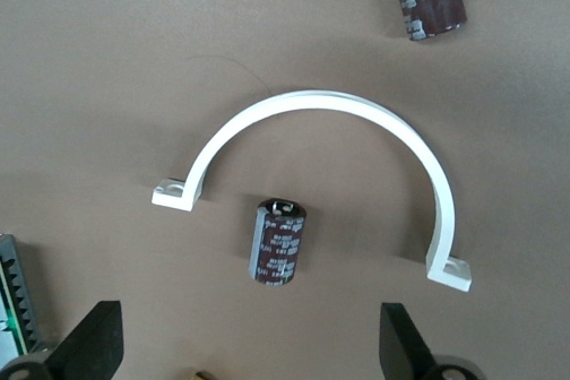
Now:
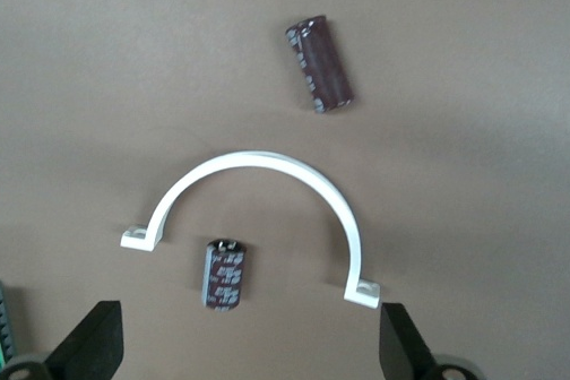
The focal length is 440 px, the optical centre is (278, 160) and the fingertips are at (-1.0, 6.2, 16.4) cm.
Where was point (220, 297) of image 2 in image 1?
[273, 270]
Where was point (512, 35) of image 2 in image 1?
out of view
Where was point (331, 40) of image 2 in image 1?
out of view
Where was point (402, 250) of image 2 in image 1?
[502, 221]
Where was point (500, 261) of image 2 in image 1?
out of view
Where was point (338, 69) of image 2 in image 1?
out of view
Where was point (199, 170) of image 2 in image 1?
[250, 113]
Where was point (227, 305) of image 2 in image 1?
[281, 280]
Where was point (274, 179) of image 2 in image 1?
[346, 125]
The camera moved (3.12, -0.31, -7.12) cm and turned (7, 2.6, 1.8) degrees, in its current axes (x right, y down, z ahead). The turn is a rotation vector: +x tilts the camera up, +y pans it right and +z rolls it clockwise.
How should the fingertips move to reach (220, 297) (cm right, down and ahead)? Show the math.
Match in image 1: (273, 270)
Lens distortion: small
With the camera's turn undone = (273, 270) rotated by (-7, -2.6, -1.8) degrees = (257, 330)
Parallax in x = 257 - 220 = 37 px
Pixels from centre = 257 - 278 = -21 px
Depth = (focal length * move right - pixels from centre * move ahead) / parallax = (440 * 3.12 - (-21) * (-7.12)) / 37 = (1372.8 - 149.52) / 37 = 1223.28 / 37 = 33.1 cm
Right of the camera = (x - centre x) * depth / focal length = (220 - 278) * 33.1 / 440 = -4.4 cm
Down from the camera = (y - centre y) * depth / focal length = (297 - 160) * 33.1 / 440 = 10.3 cm
Offset = (right, down, depth) - fingertips = (-4.4, 10.3, 33.1) - (-1.0, 6.2, 16.4) = (-3.4, 4.1, 16.7) cm
Between the fingers? no
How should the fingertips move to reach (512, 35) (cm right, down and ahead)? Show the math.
Match in image 1: out of view, so can't triangulate
Estimated depth ≈ 30.5 cm
Right of the camera ≈ 16.4 cm
Down from the camera ≈ -8.8 cm
Offset = (right, down, depth) - fingertips = (16.4, -8.8, 30.5) - (-1.0, 6.2, 16.4) = (17.4, -15.0, 14.1) cm
Between the fingers? no
